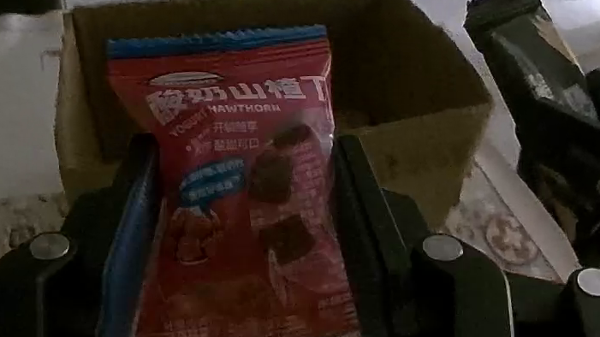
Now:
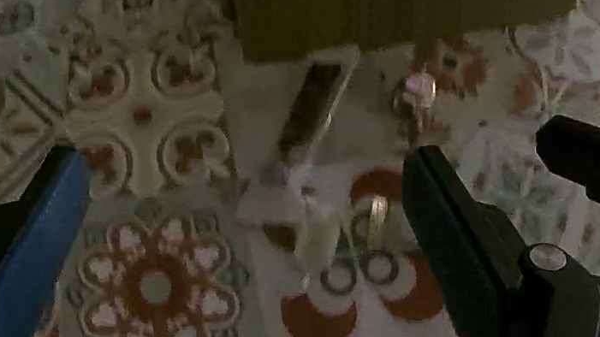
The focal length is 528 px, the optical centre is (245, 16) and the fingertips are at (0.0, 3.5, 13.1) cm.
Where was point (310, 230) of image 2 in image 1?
out of view
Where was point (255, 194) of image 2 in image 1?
out of view
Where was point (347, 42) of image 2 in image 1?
[196, 306]
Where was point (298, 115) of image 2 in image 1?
out of view
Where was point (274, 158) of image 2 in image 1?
out of view
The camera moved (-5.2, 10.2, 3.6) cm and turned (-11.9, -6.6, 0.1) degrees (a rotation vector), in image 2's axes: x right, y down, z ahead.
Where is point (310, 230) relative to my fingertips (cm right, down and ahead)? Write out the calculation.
Same point in image 1: out of view, so can't triangulate
Depth by eye ≈ 22.0 cm
Right of the camera ≈ 2.9 cm
Down from the camera ≈ 9.5 cm
From the fingertips = (right, down, depth) − fingertips = (2.9, 9.5, 22.0) − (0.0, 3.5, 13.1) = (2.9, 6.0, 8.9) cm
Between the fingers? no
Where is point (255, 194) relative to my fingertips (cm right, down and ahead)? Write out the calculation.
Same point in image 1: out of view, so can't triangulate
Depth by eye ≈ 23.9 cm
Right of the camera ≈ 0.5 cm
Down from the camera ≈ 8.4 cm
From the fingertips = (right, down, depth) − fingertips = (0.5, 8.4, 23.9) − (0.0, 3.5, 13.1) = (0.5, 4.9, 10.8) cm
Between the fingers? no
